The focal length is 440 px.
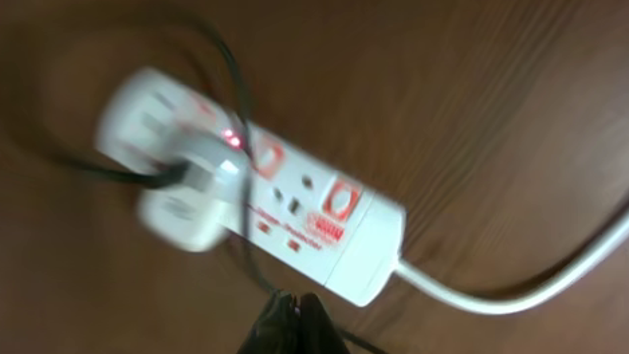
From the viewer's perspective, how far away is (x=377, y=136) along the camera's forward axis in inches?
10.95

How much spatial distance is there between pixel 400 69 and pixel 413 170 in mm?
64

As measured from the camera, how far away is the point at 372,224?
261 mm

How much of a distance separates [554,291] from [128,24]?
33.0 cm

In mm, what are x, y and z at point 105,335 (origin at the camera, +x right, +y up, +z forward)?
(-159, -120, 329)

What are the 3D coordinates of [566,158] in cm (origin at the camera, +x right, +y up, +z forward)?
(15.0, 1.1, 26.4)

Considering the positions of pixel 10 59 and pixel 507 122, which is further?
pixel 10 59

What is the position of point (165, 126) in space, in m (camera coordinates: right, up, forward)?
(-0.095, 0.032, 0.272)

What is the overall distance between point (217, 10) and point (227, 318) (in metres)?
0.21

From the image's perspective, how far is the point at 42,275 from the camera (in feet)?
1.09

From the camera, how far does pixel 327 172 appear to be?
10.33 inches

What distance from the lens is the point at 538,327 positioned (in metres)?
0.28

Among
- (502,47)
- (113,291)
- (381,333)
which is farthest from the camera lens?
(113,291)

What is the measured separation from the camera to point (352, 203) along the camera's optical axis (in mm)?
261

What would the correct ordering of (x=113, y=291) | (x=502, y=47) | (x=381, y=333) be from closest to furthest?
(x=502, y=47), (x=381, y=333), (x=113, y=291)

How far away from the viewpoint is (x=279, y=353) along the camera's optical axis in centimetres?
6.8

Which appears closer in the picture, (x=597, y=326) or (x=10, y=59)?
(x=597, y=326)

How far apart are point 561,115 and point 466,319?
139 millimetres

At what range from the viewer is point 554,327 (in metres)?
0.28

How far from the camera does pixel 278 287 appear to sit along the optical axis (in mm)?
302

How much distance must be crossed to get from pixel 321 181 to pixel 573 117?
0.15 m

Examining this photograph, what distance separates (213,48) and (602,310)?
0.969 ft

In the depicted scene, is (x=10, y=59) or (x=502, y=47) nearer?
(x=502, y=47)
